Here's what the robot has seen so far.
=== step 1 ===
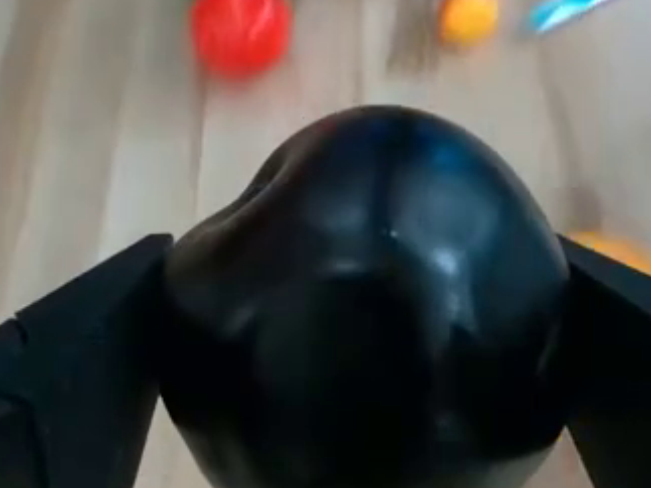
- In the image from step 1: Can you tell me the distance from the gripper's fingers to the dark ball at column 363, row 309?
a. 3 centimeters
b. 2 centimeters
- a.
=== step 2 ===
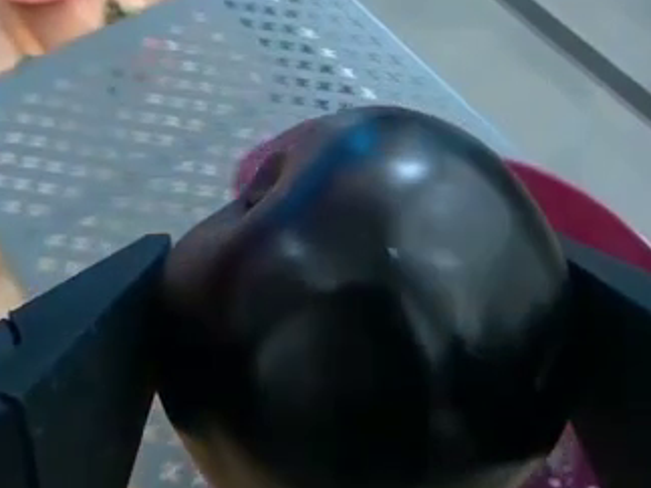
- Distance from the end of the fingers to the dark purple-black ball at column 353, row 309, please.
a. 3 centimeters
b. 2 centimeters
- a.
